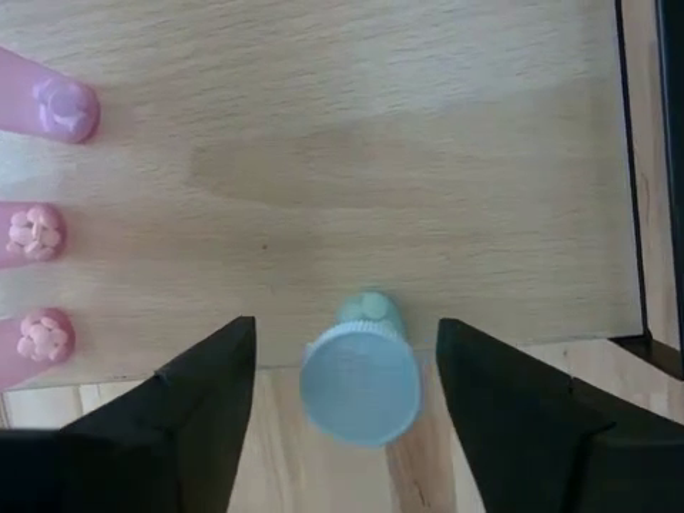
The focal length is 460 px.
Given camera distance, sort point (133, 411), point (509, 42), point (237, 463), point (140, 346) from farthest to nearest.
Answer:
1. point (140, 346)
2. point (509, 42)
3. point (237, 463)
4. point (133, 411)

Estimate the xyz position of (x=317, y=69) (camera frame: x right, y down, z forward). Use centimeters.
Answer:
(-0.8, -5.9, 14.5)

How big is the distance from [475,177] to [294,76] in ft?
0.213

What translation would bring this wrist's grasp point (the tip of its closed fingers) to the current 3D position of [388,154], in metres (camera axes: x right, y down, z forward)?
(0.011, -0.052, 0.036)

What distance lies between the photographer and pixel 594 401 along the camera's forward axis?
0.068 m

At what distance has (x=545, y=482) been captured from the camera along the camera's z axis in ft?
0.223

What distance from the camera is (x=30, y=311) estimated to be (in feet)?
0.532

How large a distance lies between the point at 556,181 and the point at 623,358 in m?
0.202

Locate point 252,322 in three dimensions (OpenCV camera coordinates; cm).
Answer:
(-2.0, 1.5, 10.1)

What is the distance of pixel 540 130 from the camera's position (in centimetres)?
14.1

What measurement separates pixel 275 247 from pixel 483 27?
9.2 cm

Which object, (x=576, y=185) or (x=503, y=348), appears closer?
(x=503, y=348)

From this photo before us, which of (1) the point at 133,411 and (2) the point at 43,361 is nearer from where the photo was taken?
(1) the point at 133,411

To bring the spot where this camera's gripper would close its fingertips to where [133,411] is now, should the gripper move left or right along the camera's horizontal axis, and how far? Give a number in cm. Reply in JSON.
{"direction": "left", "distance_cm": 3.2}

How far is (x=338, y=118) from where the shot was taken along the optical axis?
0.146 meters

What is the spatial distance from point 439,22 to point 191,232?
10.3 centimetres

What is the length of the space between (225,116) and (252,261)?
0.049m

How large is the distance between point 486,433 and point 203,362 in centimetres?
5.2

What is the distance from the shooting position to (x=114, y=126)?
0.157 metres

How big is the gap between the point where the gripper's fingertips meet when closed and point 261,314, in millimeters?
56

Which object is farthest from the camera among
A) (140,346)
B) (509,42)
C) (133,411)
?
(140,346)

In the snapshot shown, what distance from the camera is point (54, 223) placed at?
158 mm

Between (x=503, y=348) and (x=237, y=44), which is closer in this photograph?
(x=503, y=348)

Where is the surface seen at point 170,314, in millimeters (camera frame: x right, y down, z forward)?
(-62, 21, 161)

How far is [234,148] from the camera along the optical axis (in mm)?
151

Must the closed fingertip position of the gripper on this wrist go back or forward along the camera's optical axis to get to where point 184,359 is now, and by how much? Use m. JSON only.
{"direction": "back", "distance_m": 0.031}

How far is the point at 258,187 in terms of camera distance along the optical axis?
0.151 meters
